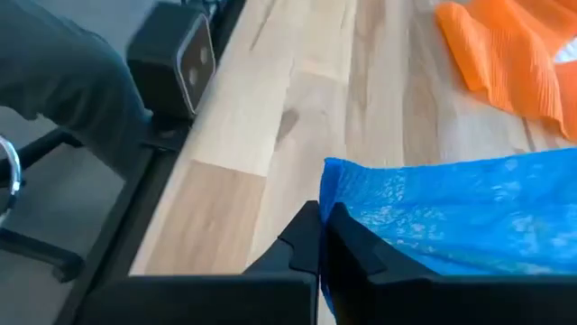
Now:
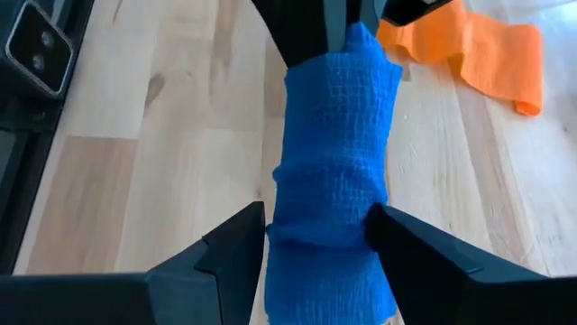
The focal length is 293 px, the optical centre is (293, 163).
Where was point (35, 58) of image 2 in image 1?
[191, 71]
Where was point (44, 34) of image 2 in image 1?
[203, 50]
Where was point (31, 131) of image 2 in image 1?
[156, 148]
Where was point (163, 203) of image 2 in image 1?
hidden
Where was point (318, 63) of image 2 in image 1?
moved
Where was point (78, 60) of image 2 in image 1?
[212, 84]
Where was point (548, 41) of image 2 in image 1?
out of view
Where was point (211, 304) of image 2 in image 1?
on the gripper
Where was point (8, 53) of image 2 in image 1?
[178, 62]
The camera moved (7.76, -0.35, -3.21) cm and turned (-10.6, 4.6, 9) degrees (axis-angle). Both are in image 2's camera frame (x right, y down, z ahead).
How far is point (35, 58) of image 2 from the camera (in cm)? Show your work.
Match in image 1: (191, 71)
Lens distortion: small
Without the rotation = (191, 71) rotated by (10.6, -4.6, -9) degrees = (135, 24)
Parallax in x = 135 - 35 = 100 px
Pixels from centre = 135 - 293 = -158 px
Depth = (focal length × move right - pixels from centre × move ahead) / parallax = (293 × 7.76 - (-158) × (-3.21)) / 100 = (2273.68 - 507.18) / 100 = 1766.5 / 100 = 17.7 cm
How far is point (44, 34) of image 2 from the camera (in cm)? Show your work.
Match in image 1: (203, 50)
Lens distortion: small
Without the rotation = (203, 50) rotated by (10.6, -4.6, -9) degrees = (143, -3)
Parallax in x = 143 - 44 = 99 px
Pixels from centre = 143 - 293 = -150 px
Depth = (focal length × move right - pixels from centre × move ahead) / parallax = (293 × 7.76 - (-150) × (-3.21)) / 99 = (2273.68 - 481.5) / 99 = 1792.18 / 99 = 18.1 cm
